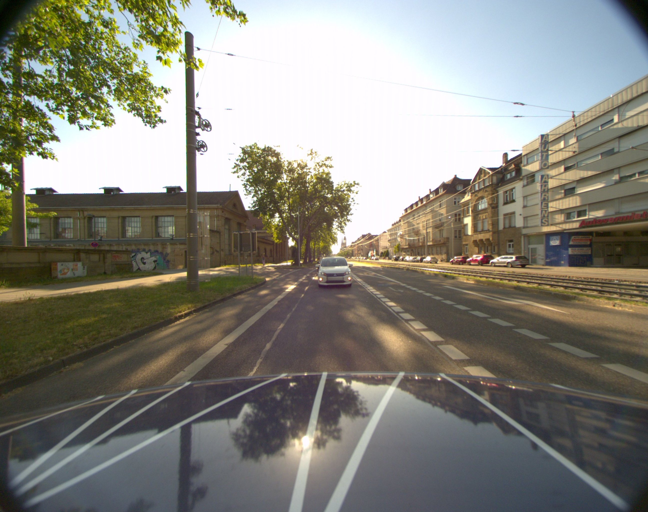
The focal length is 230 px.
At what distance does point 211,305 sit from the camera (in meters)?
7.55

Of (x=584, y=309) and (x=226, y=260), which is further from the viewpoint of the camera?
(x=226, y=260)

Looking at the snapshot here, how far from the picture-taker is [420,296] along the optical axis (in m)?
8.76

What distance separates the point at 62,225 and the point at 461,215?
69434 mm

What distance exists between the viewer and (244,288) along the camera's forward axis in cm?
1049

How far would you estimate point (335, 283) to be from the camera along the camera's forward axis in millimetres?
10530

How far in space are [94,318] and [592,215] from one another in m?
37.4

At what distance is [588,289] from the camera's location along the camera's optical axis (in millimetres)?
10226

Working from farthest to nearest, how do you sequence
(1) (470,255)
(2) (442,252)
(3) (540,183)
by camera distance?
(2) (442,252), (1) (470,255), (3) (540,183)

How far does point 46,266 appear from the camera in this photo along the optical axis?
1148cm

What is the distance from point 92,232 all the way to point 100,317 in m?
36.0

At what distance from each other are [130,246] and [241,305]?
26.2 meters

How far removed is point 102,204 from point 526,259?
54.1 metres

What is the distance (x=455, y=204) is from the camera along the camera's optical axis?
56315 mm

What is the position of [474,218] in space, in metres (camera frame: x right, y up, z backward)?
(26.09, 6.92, -39.72)

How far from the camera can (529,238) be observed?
30328 mm

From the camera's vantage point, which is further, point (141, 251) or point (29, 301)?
point (141, 251)

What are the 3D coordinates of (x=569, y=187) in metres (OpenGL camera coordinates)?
(26.91, 7.78, -25.09)

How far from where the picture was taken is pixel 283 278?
1669 centimetres

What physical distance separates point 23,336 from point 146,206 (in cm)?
3165

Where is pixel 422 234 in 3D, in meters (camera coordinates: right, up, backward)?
(27.50, 6.65, -64.06)

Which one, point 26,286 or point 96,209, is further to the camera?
point 96,209

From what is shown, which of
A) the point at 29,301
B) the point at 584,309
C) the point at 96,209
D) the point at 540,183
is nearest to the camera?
the point at 584,309
